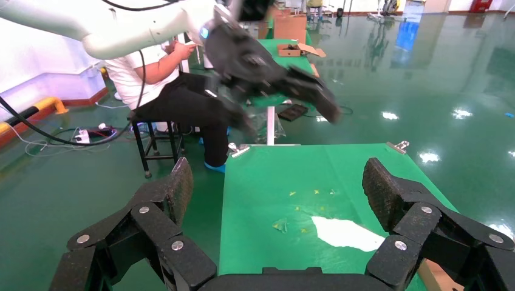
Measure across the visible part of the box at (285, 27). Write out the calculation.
Physical size: about 38.1 cm
Endpoints: (274, 27), (305, 29)
Size in pixels = sqrt((305 - 274)^2 + (29 - 27)^2) = 31 px
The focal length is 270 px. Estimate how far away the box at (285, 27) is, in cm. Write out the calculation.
Depth = focal length * physical size / size in pixels = 270 * 38.1 / 31 = 331.8 cm
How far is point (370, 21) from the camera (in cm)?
579.8
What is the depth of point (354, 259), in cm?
55.4
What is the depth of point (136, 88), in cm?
152.4
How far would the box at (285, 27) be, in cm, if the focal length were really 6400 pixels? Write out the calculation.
Depth = focal length * physical size / size in pixels = 6400 * 38.1 / 31 = 7865.8 cm
